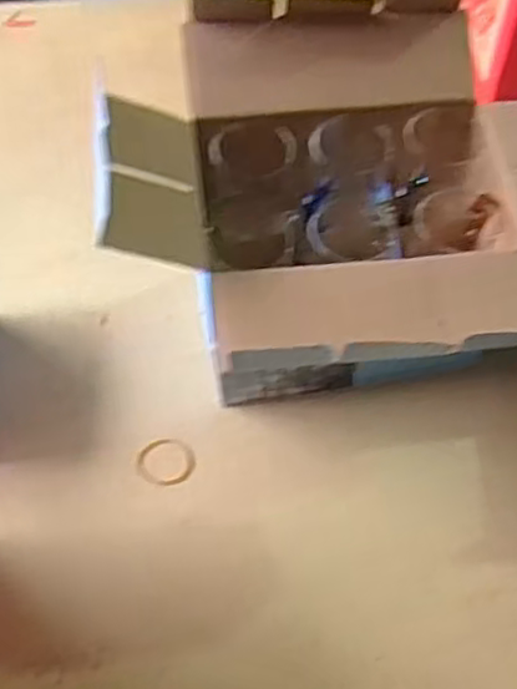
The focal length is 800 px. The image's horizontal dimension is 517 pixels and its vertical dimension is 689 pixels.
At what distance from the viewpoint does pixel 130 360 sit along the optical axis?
91.7 cm

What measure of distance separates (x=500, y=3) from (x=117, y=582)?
83.2 centimetres

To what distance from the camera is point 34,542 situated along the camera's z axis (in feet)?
2.664

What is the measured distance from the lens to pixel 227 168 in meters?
0.808

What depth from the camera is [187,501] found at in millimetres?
820

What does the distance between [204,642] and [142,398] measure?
0.276 m

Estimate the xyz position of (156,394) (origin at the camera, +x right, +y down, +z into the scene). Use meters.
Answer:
(-0.112, 0.057, 0.893)

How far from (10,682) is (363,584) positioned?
33.9 centimetres

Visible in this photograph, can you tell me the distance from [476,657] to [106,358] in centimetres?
51.1

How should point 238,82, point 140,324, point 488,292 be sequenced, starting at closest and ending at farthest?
point 488,292 < point 238,82 < point 140,324

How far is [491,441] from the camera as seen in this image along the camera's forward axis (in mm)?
852

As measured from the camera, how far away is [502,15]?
1.020m

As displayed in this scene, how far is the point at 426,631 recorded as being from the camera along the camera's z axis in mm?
735

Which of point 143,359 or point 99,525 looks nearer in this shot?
point 99,525

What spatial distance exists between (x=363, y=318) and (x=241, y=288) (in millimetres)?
107

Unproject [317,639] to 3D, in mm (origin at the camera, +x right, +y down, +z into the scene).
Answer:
(57, 286, 748)

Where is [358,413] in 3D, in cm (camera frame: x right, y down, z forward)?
(11.2, 7.8, 87.9)

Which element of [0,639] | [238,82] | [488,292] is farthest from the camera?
[238,82]

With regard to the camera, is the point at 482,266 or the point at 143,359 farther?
the point at 143,359

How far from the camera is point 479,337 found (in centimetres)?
65.0

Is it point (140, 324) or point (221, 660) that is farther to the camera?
point (140, 324)

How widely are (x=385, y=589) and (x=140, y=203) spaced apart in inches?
17.61

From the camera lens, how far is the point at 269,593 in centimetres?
77.0
